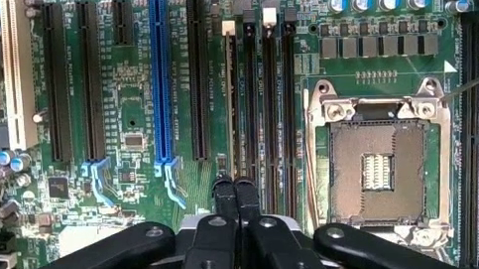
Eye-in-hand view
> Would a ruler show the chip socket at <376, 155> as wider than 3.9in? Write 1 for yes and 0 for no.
0
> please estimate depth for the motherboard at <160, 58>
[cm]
roughly 21.4cm
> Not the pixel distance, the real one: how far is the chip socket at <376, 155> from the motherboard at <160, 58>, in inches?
roughly 5.1in
